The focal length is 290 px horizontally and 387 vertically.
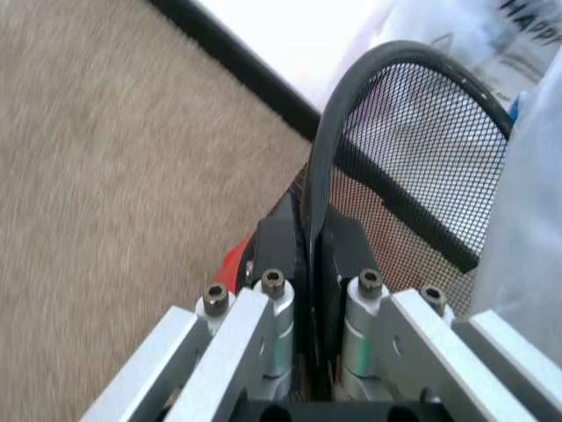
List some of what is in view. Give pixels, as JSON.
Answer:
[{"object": "trash bin", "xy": [413, 132]}]

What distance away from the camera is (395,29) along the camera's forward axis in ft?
0.875

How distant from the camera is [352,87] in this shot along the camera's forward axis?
13.4 cm
